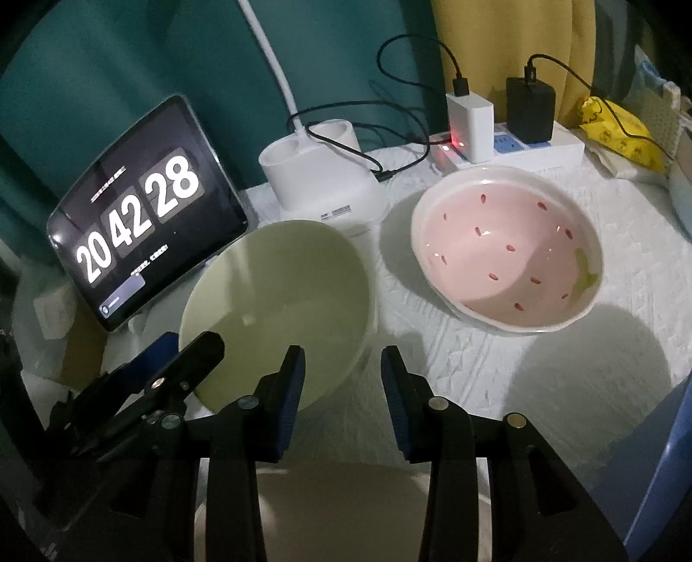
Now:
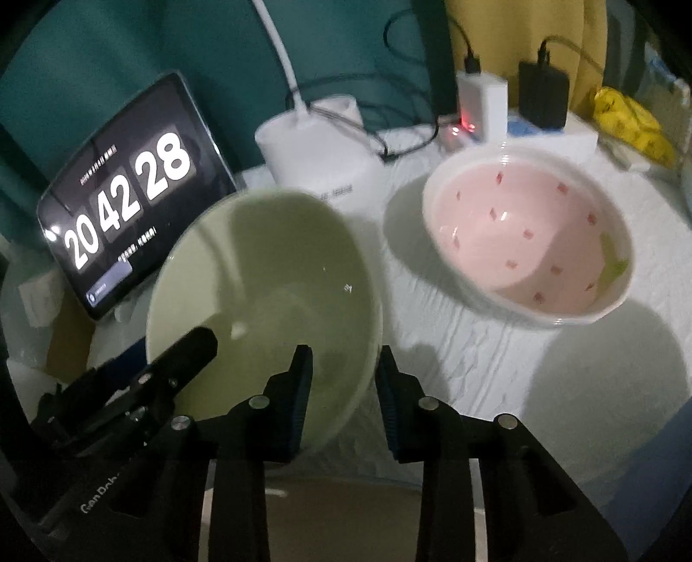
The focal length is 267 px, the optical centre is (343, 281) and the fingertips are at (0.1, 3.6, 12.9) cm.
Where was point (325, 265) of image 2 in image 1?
[327, 280]
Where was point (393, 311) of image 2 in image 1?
[387, 321]
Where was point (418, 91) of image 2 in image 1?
[411, 109]
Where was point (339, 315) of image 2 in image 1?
[337, 323]
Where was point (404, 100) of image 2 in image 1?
[398, 120]
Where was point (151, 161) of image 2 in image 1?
[160, 181]
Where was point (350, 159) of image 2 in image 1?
[348, 179]
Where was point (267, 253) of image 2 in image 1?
[274, 270]
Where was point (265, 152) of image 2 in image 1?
[268, 173]
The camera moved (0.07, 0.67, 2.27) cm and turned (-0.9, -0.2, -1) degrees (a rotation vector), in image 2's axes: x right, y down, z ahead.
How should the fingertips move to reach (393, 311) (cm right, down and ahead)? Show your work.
In image 1: (387, 321)
Lens distortion: small
Without the rotation = (387, 321) rotated by (0.9, 0.2, 1) degrees = (387, 318)
Parallax in y = 318 − 311 = 7 px, too small to triangulate
Estimated depth ≈ 15.7 cm
Right of the camera = (x − centre x) × depth ÷ focal length = (393 − 343) × 15.7 ÷ 267 = 2.9 cm
Down from the camera = (y − centre y) × depth ÷ focal length = (311 − 281) × 15.7 ÷ 267 = 1.8 cm
From the fingertips = (right, down, depth) − fingertips = (2.9, 1.8, 15.7) − (0.1, 3.6, 12.9) = (2.8, -1.8, 2.8) cm
Between the fingers? no
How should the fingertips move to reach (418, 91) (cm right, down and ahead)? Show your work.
In image 1: (411, 109)
Lens distortion: too large to triangulate
Estimated depth ≈ 22.3 cm
Right of the camera ≈ 8.1 cm
Down from the camera ≈ -20.3 cm
From the fingertips = (right, down, depth) − fingertips = (8.1, -20.3, 22.3) − (0.1, 3.6, 12.9) = (8.0, -23.9, 9.4) cm
Between the fingers? no
